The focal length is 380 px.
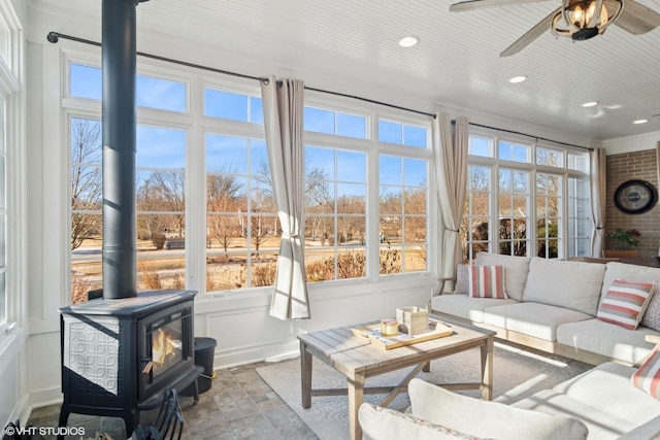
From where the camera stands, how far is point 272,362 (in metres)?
3.51

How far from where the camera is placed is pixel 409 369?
327 cm

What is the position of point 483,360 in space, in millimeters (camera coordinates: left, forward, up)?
(-1066, 2664, -976)

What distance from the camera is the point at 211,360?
119 inches

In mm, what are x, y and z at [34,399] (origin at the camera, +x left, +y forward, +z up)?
(2058, 2666, -1250)

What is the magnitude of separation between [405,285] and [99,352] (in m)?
3.19

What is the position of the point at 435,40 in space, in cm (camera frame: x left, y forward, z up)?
(-87, 317, 148)

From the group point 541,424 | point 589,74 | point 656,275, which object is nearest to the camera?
point 541,424

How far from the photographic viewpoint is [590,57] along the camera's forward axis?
11.5 feet

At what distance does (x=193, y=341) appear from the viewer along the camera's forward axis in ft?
8.93

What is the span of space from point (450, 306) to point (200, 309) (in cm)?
247

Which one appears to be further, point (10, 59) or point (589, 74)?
point (589, 74)

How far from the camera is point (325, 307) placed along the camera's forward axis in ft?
12.9

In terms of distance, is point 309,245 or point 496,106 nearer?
point 309,245

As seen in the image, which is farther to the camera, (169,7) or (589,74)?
(589,74)

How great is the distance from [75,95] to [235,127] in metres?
1.22

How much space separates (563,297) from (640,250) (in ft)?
13.3

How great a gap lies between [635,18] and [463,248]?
3406 mm

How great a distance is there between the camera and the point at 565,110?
16.9 ft

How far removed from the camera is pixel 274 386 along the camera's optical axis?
2979 mm

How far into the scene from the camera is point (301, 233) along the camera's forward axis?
11.8ft

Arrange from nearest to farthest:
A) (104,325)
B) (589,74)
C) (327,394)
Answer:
(104,325) → (327,394) → (589,74)

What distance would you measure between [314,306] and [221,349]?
3.18ft
